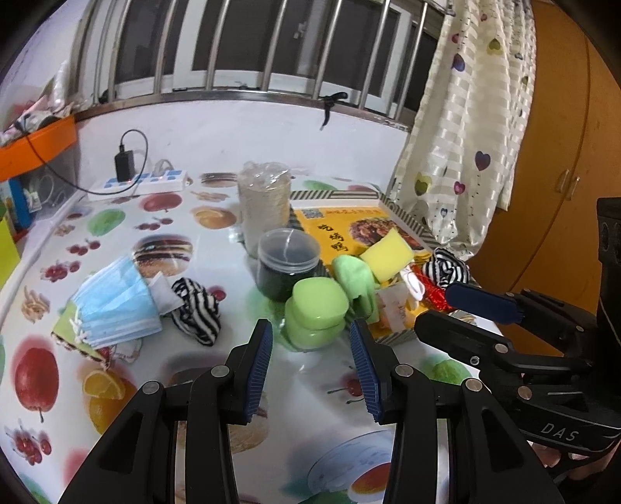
Relative to the camera, the power strip near [143, 183] sits at a depth of 41.0 cm.
Relative to the camera, the black-and-white striped fabric scrunchie near [196, 310] sits at a depth of 20.8 cm.
Relative to the camera, pixel [226, 307] sits at a depth of 25.3 cm.
Relative to the camera, pixel [344, 118] sits at a depth of 58.1 cm.
Relative to the camera, pixel [190, 218] sits at a depth of 37.5 cm.
Relative to the camera, pixel [338, 250] sits at a depth of 36.6 cm.
In this image, the depth of pixel [472, 310] is roughly 13.5 cm.
In this photo, of pixel [144, 260] and pixel [419, 127], the more distant one is pixel [419, 127].
